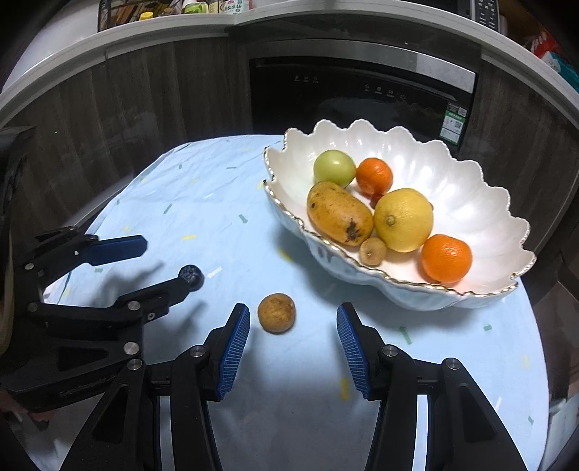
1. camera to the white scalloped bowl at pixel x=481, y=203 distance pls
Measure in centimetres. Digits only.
19.7
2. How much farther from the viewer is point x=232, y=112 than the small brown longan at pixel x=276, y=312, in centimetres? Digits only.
45.4
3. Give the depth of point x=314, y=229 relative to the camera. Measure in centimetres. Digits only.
19.4
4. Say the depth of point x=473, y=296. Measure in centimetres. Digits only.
9.6
